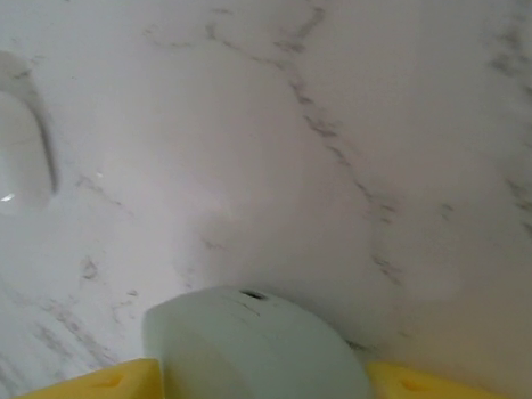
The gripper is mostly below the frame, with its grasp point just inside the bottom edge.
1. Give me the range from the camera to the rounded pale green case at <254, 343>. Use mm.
The depth at the rounded pale green case at <254, 343> is 82 millimeters.
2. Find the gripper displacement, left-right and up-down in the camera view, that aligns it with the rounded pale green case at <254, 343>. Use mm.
The alignment correction needed for the rounded pale green case at <254, 343> in the gripper's own frame is 1 millimeter left and 15 millimeters up.
